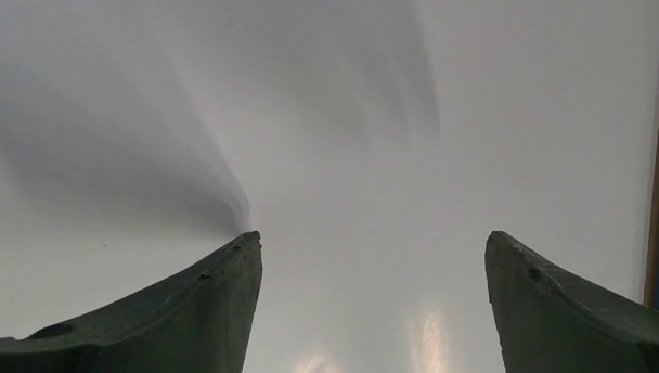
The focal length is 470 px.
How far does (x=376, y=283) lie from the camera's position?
0.614ft

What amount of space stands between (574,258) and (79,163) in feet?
0.672

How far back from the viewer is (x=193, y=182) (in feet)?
0.512

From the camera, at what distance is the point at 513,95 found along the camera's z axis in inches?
6.78

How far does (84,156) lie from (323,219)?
78 mm

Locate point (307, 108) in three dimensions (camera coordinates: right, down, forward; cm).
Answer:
(-0.7, -2.6, 15.6)

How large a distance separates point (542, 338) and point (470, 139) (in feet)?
0.312

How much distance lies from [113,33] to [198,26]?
0.075ft

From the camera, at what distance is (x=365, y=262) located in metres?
0.182

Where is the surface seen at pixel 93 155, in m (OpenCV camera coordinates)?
(-0.070, -0.009, 0.146)

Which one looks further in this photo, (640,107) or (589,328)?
(640,107)

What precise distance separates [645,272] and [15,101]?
0.888 feet

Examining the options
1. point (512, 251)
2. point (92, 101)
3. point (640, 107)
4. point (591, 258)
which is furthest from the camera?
point (591, 258)

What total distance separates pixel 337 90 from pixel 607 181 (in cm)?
13.3

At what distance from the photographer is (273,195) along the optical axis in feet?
0.538

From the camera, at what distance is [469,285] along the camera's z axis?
199 mm

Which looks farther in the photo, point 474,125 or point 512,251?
point 474,125

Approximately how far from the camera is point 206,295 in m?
0.106

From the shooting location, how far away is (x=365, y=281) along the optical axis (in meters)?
0.185

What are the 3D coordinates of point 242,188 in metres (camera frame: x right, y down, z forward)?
(-0.029, 0.001, 0.160)

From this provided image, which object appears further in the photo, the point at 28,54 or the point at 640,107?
the point at 640,107

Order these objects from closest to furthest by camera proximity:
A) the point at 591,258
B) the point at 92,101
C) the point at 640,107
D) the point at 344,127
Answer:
the point at 92,101
the point at 344,127
the point at 640,107
the point at 591,258

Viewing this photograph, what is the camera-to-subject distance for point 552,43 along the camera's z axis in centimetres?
16.8
